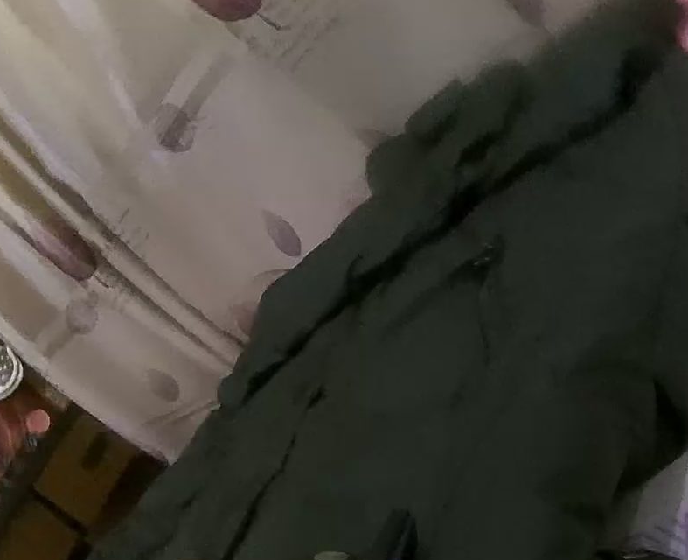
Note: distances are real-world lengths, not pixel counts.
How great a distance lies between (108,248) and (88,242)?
0.149ft

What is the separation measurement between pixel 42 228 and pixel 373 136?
0.611 meters

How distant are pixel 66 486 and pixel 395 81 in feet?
3.182

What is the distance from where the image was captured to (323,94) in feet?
2.487

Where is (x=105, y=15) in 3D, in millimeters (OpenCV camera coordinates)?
(-351, -378, 840)

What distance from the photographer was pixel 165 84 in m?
0.878

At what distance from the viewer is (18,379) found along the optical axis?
4.109 feet

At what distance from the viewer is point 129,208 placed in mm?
966

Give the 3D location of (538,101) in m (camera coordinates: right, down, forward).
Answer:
(0.120, -0.118, 0.401)

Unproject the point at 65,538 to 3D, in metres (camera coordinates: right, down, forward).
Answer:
(-0.574, 0.471, 1.145)

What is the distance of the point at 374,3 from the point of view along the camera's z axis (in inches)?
26.69

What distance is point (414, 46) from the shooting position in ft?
2.286

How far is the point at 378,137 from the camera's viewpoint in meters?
0.789

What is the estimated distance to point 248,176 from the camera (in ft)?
3.038

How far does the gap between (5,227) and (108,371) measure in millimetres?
360

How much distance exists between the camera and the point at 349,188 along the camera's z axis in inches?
34.83

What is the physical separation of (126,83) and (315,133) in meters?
0.301
